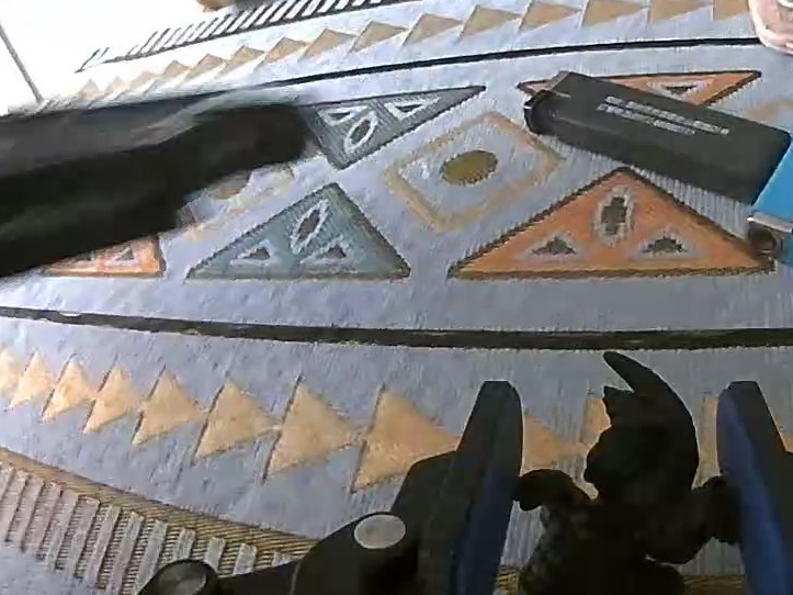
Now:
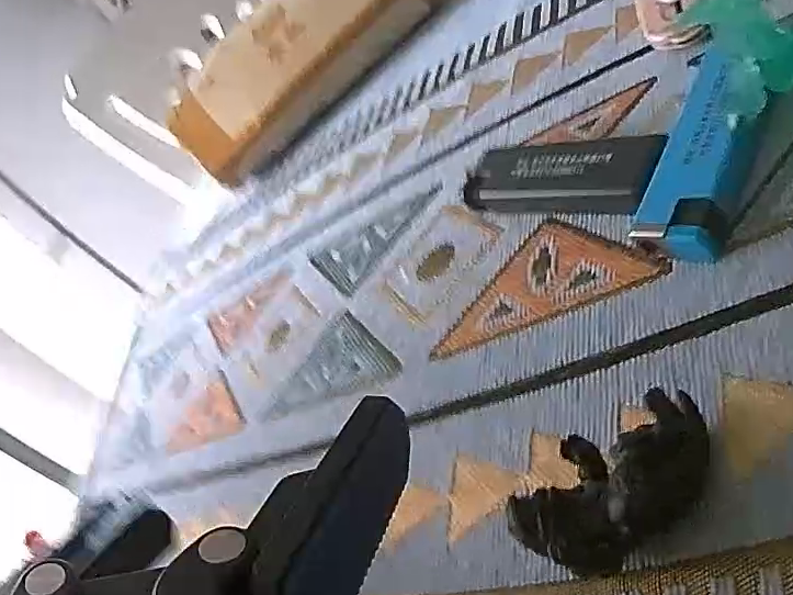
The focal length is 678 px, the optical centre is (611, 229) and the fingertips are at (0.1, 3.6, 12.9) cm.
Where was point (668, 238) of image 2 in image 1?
out of view
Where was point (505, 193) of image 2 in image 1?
[587, 125]
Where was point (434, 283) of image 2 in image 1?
[465, 189]
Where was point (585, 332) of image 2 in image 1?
[665, 302]
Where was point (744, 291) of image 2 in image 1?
out of view
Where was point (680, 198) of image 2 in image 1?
out of view
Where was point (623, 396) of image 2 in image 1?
[710, 385]
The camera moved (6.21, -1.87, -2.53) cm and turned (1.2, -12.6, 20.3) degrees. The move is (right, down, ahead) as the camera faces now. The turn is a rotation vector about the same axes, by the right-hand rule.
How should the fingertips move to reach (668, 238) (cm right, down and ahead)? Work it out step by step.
Match in image 1: out of view, so can't triangulate
Estimated depth: about 17.4 cm
Right of the camera = (x - centre x) * depth / focal length = (668 - 611) * 17.4 / 678 = 1.5 cm
Down from the camera = (y - centre y) * depth / focal length = (238 - 229) * 17.4 / 678 = 0.2 cm
From the fingertips = (right, down, depth) - fingertips = (1.5, 0.2, 17.4) - (0.1, 3.6, 12.9) = (1.4, -3.4, 4.5) cm
Would closing now pinch that exact spot? no
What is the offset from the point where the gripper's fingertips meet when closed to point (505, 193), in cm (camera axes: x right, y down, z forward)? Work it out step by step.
Match in image 1: (587, 125)
Lens distortion: small
With the camera's turn undone = (587, 125) rotated by (-1.2, 12.6, -20.3) degrees = (701, 127)
Disparity in x = 701 - 505 = 196 px
Pixels from centre = 701 - 611 = 90 px
Depth = (focal length * move right - pixels from centre * move ahead) / disparity = (678 * 6.21 - 90 * (-2.53)) / 196 = (4210.38 - (-227.7)) / 196 = 4438.08 / 196 = 22.6 cm
Right of the camera = (x - centre x) * depth / focal length = (505 - 611) * 22.6 / 678 = -3.5 cm
Down from the camera = (y - centre y) * depth / focal length = (193 - 229) * 22.6 / 678 = -1.2 cm
From the fingertips = (right, down, depth) - fingertips = (-3.5, -1.2, 22.6) - (0.1, 3.6, 12.9) = (-3.6, -4.8, 9.7) cm
Would closing now pinch that exact spot? no
